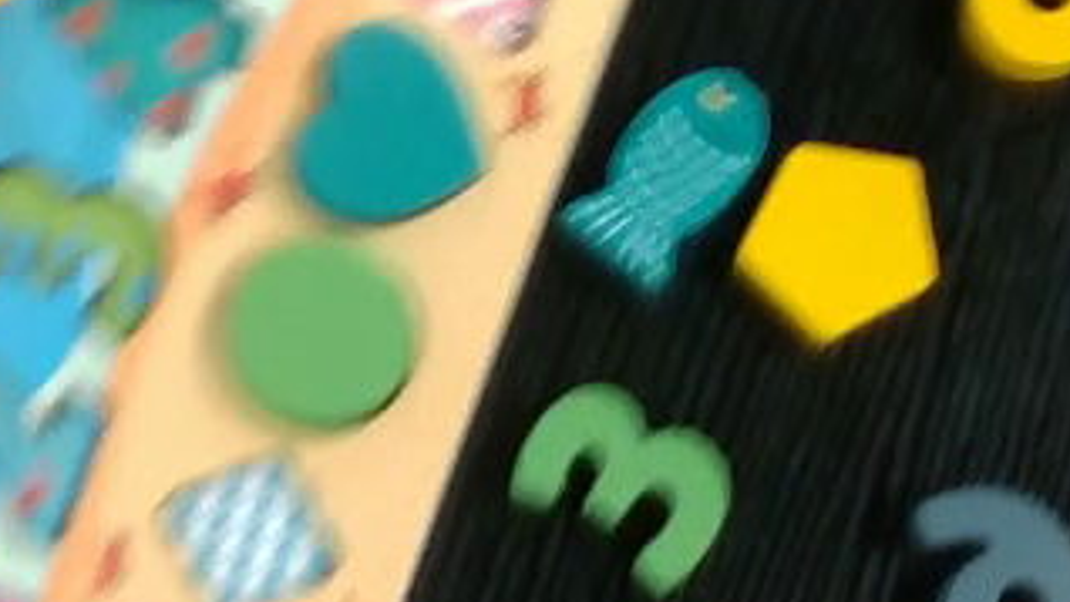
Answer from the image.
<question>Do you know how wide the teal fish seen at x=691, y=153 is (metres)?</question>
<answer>roughly 0.022 metres</answer>
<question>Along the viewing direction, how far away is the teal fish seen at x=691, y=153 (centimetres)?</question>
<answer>36.8 centimetres or so.</answer>
